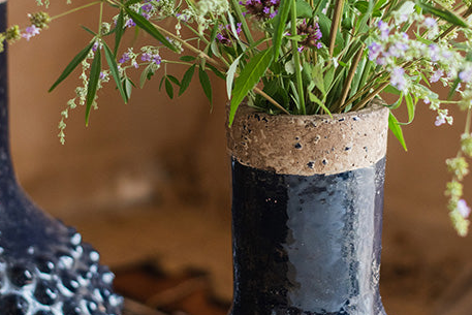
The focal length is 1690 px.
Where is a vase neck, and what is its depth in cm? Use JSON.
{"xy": [307, 241], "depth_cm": 103.5}
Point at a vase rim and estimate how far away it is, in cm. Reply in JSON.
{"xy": [308, 139], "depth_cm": 101.0}
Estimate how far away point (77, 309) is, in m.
1.202
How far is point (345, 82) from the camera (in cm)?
100.9
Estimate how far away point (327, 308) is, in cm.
105.1
